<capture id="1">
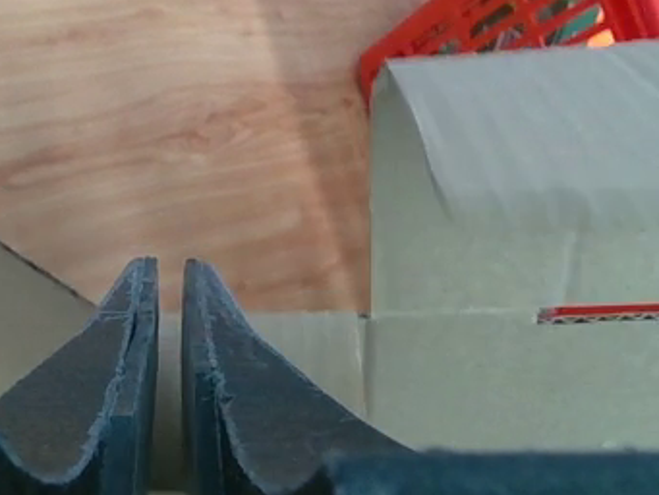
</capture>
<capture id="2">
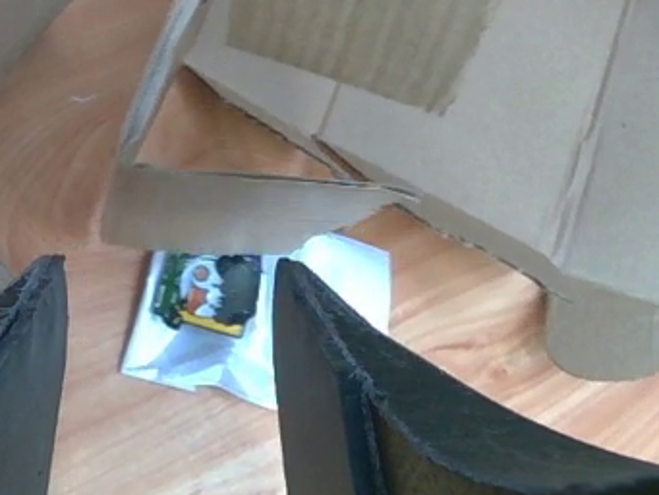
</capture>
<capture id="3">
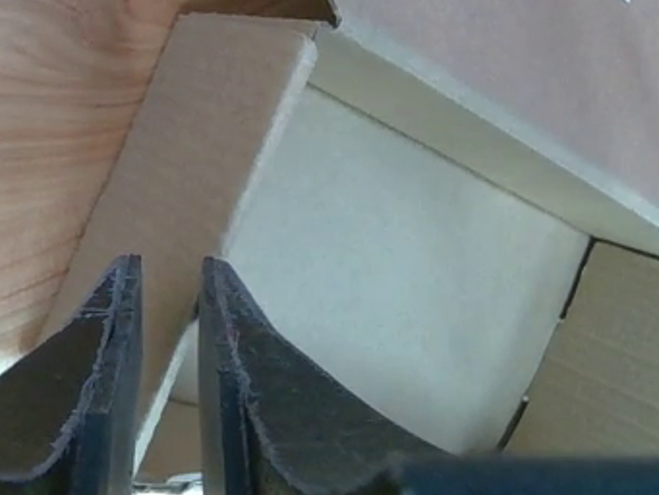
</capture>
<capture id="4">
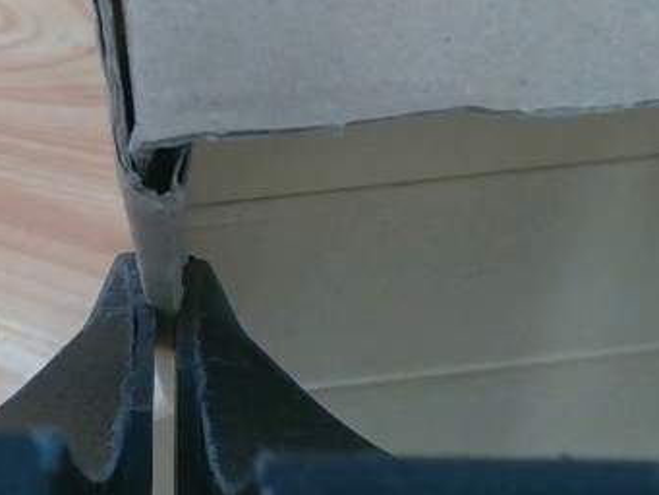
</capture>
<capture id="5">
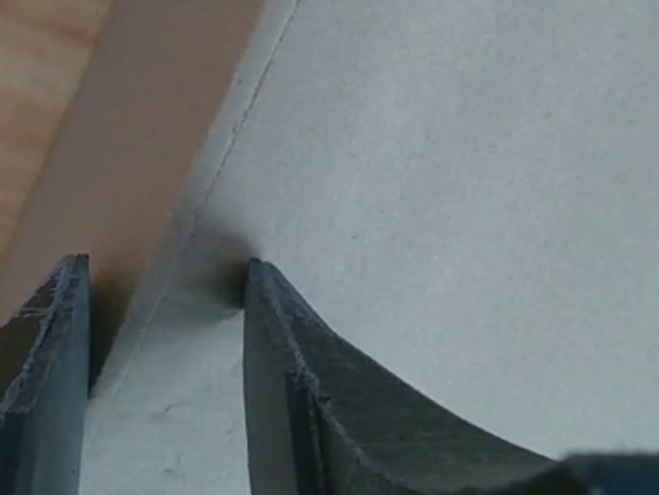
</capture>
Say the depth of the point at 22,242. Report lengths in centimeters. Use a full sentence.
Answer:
From where the picture was taken, the point at 22,242 is about 17.7 centimetres away.
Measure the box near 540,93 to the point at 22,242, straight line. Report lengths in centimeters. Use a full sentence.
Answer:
The distance separating the box near 540,93 and the point at 22,242 is roughly 11.2 centimetres.
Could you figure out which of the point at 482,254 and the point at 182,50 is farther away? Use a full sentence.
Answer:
For the point at 482,254 versus the point at 182,50, the deeper object is the point at 482,254.
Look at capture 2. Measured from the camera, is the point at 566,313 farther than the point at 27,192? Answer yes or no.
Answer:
yes
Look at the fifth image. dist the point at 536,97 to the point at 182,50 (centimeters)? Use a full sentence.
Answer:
Going straight from the point at 536,97 to the point at 182,50 covers 6.9 centimetres.
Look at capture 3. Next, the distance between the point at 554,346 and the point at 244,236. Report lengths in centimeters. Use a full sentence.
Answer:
Between the point at 554,346 and the point at 244,236, the distance is 13.5 centimetres.
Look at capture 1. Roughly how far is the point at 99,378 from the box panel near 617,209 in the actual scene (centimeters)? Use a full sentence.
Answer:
Measured point to point, the point at 99,378 and the box panel near 617,209 are 8.8 centimetres apart.
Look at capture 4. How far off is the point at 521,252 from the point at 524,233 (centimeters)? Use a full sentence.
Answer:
The direct distance between the point at 524,233 and the point at 521,252 works out to 0.6 centimetres.
